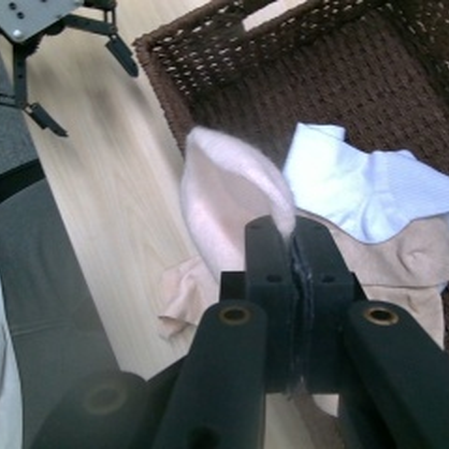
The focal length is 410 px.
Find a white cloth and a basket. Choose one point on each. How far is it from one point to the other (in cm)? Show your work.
White cloth: pixel (371, 191), depth ≈ 37.5 cm
Basket: pixel (434, 75), depth ≈ 40.3 cm
Difference across the image ≈ 13.9 cm
Depth difference = 40.3 - 37.5 = 2.8 cm
Straight-line distance = sqrt(difference across the image^2 + depth difference^2) = sqrt(13.9^2 + 2.8^2) = 14.2 cm
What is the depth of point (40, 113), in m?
0.37
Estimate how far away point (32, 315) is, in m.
0.49
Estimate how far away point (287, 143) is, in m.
0.41
